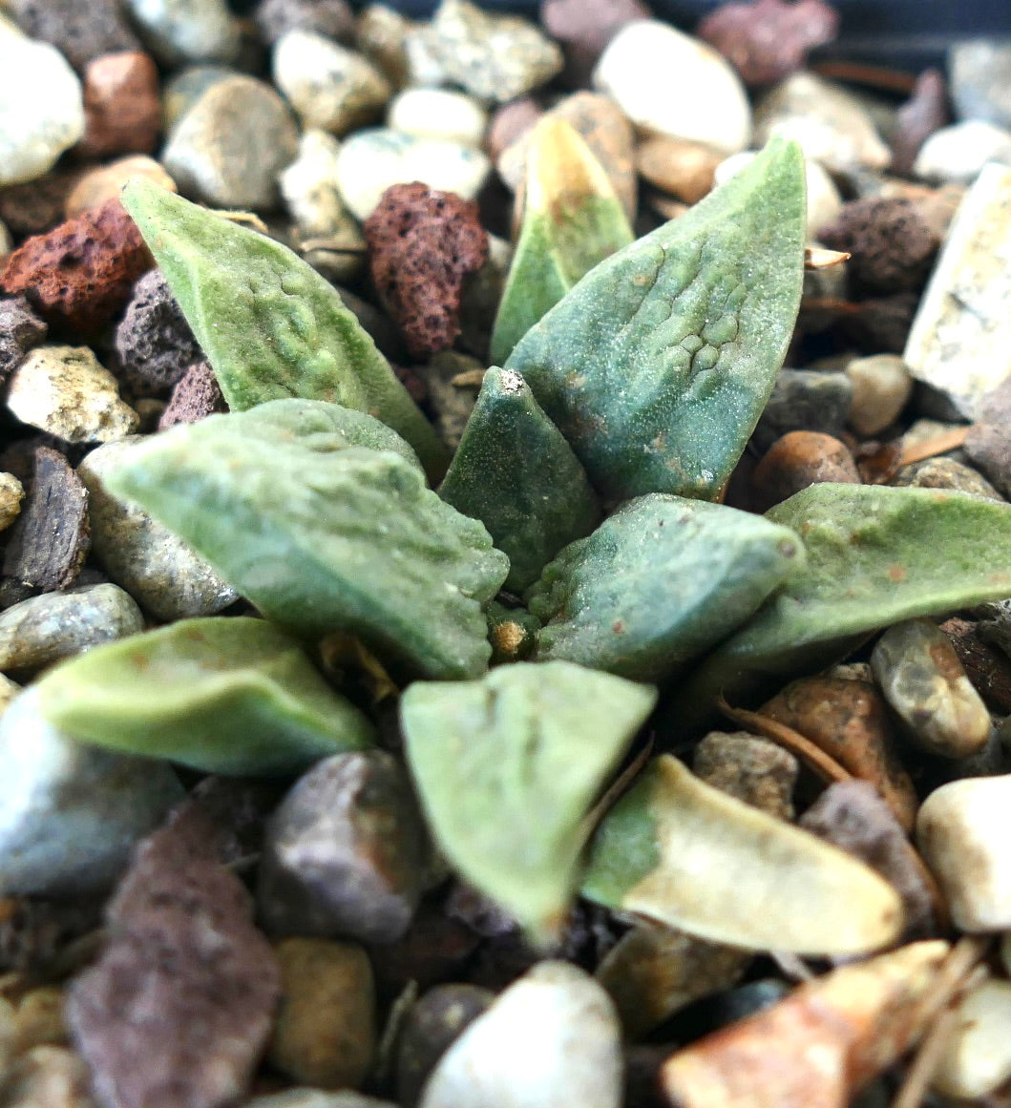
The span of the white pebble located at (675, 85) from edge to edge is 0.8 centimetres.
Measured point to point, the gray pebble located at (344, 852) and the red lava rock located at (424, 261) are 4.5 centimetres apart.
From where the picture was taken, the red lava rock located at (424, 261) is about 10.5 centimetres away.
For the red lava rock located at (424, 261), the width is 0.8 centimetres.
Seen from the camera, the gray pebble located at (344, 852) lies at a depth of 7.6 centimetres.
The physical length of the red lava rock located at (424, 261) comes to roughly 1.2 centimetres.
